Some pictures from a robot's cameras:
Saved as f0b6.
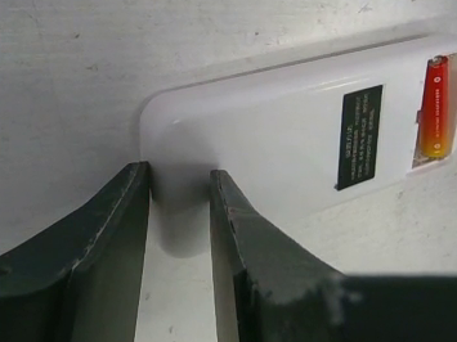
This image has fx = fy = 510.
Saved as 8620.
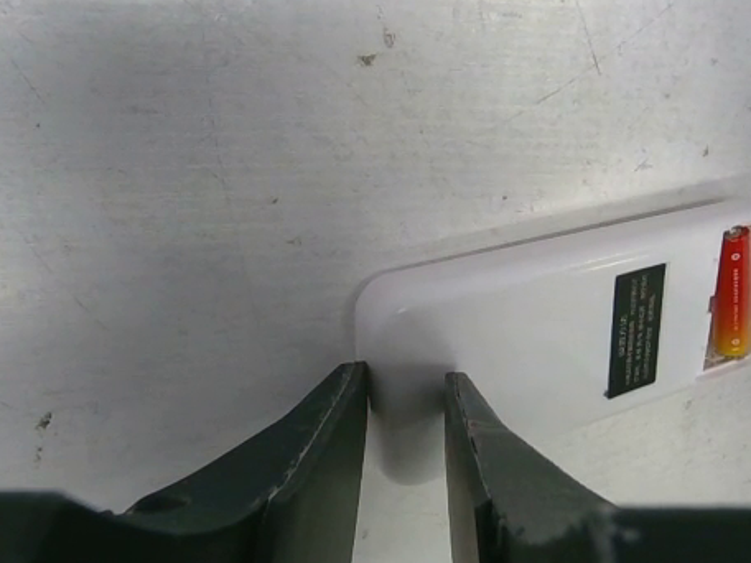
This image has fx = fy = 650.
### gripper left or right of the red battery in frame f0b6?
Left.

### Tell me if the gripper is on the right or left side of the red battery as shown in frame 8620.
Left.

